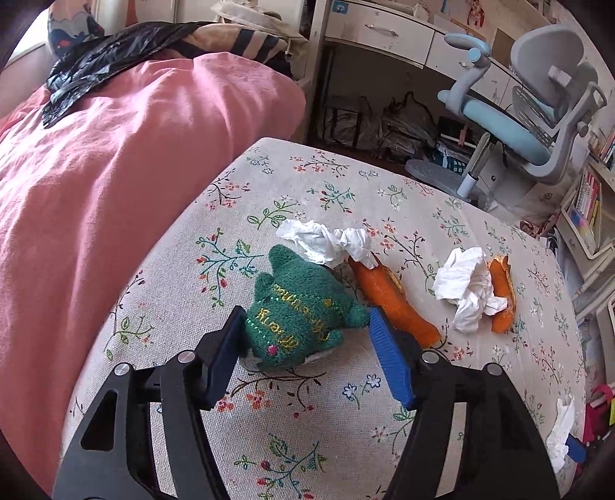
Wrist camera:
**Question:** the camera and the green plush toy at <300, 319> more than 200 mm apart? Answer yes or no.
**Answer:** no

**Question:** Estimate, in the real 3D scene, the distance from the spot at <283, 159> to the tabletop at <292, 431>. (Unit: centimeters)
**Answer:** approx 22.5 cm

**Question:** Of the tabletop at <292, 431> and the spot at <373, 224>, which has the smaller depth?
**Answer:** the tabletop at <292, 431>

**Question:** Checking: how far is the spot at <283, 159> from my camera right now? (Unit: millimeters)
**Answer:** It's about 226 mm away.

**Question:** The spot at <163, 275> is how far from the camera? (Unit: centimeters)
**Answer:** It's 12.8 cm away.

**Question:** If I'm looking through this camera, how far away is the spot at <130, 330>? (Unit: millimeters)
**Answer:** Close to 101 mm.

